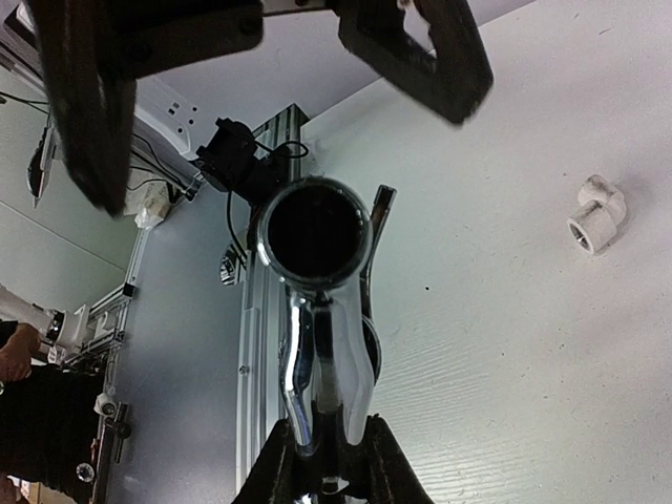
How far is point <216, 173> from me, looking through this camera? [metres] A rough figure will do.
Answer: 0.47 metres
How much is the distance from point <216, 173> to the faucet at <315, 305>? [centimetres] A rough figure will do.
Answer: 44 centimetres
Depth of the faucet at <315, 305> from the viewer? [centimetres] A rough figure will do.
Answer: 7 centimetres
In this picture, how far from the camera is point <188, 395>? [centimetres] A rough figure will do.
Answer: 49 centimetres
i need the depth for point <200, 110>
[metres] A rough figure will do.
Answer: 0.44 metres
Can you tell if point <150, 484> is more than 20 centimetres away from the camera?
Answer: yes
